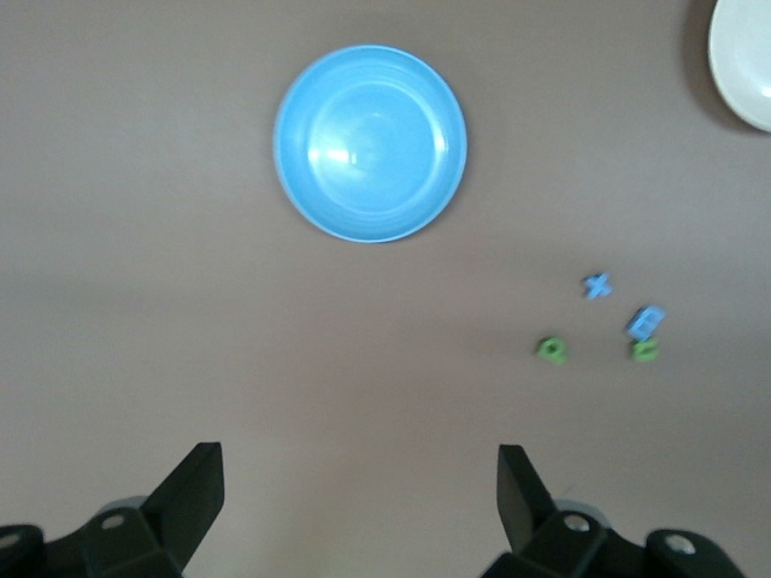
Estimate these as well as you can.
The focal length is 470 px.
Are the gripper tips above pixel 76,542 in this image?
yes
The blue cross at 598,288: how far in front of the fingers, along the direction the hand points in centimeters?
37.2 cm
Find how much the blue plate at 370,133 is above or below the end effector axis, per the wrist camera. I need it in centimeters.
up by 20.6 cm
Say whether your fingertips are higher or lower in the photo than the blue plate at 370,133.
lower
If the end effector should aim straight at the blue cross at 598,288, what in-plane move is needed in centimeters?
right by 24.8 cm; up by 3.6 cm
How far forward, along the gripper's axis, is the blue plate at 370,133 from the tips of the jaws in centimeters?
35.9 cm
